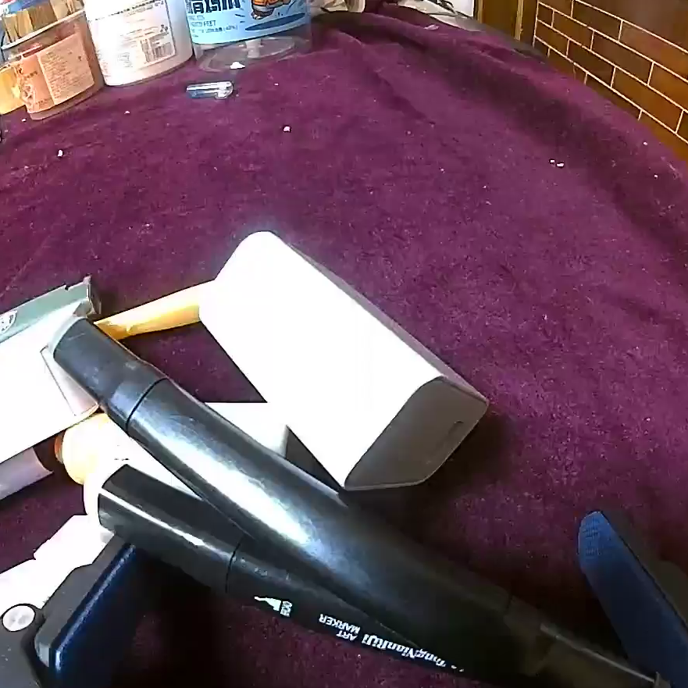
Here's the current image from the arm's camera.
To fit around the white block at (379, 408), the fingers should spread 27 millimeters.
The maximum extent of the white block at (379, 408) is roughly 64 millimeters.
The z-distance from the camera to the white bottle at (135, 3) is 256 millimeters.
